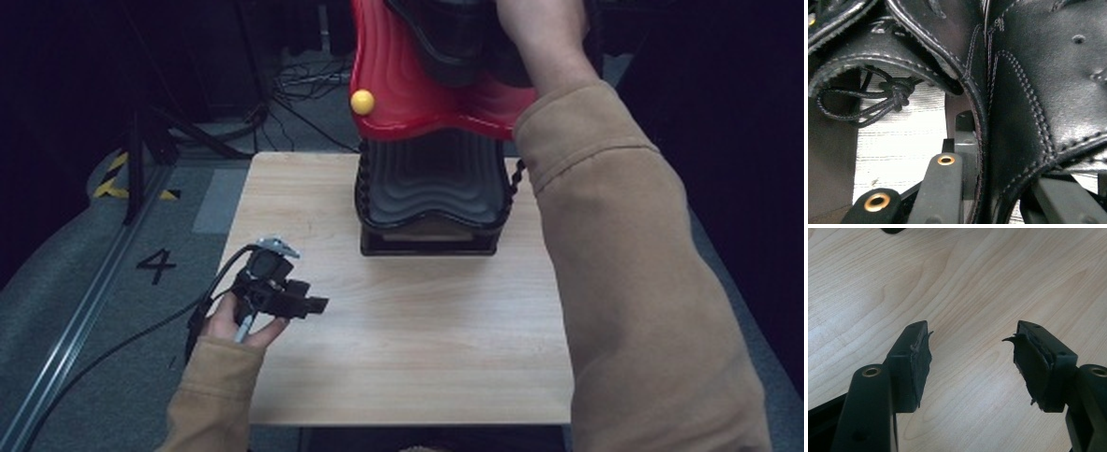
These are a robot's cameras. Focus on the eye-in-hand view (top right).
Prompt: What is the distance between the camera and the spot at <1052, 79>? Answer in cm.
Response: About 6.8 centimetres from the camera.

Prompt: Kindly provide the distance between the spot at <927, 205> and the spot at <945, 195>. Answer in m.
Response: The distance is about 0.006 metres.

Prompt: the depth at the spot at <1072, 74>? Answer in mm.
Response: Maybe 66 millimetres.

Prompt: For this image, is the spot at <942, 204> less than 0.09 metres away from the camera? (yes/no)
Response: yes

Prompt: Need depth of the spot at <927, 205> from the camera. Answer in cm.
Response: Roughly 5.4 centimetres.

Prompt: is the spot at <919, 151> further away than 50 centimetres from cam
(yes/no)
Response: no

